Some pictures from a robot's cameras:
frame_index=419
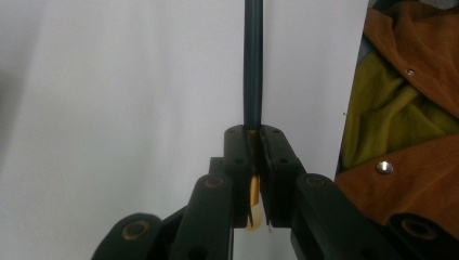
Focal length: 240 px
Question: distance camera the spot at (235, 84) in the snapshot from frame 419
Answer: 0.189 meters

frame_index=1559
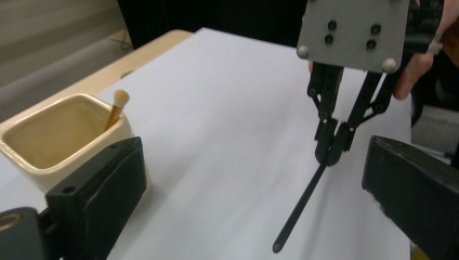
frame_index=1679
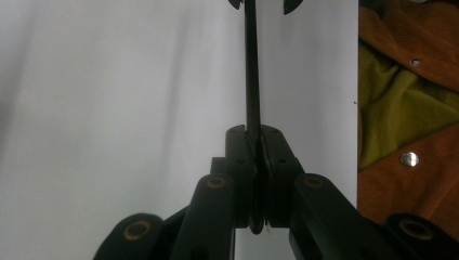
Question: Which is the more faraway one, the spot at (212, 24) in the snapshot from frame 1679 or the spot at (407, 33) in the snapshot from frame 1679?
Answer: the spot at (407, 33) in the snapshot from frame 1679

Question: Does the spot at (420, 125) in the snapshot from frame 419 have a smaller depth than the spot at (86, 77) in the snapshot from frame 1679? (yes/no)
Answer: no

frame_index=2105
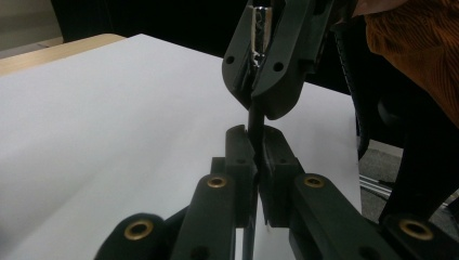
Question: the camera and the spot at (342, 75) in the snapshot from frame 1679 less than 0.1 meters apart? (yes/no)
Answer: no

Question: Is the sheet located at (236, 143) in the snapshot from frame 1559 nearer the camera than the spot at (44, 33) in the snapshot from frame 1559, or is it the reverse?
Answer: the sheet located at (236, 143) in the snapshot from frame 1559

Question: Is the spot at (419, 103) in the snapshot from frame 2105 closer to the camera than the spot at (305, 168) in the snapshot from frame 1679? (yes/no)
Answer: no

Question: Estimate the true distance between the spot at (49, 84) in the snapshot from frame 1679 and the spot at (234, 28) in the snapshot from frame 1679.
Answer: 0.142 meters

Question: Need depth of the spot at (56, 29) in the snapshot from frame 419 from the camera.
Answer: 0.175 meters

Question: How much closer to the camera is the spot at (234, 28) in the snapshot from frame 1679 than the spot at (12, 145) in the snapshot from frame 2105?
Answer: 0.046 meters

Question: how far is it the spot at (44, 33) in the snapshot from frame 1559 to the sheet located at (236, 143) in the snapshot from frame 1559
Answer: 1.442 meters

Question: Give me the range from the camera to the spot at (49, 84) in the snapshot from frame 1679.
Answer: 0.164 meters

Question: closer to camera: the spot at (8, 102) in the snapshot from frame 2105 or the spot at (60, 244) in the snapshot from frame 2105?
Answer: the spot at (60, 244) in the snapshot from frame 2105

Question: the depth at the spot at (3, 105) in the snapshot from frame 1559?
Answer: 1.252 meters

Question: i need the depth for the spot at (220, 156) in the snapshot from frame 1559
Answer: 0.317 meters

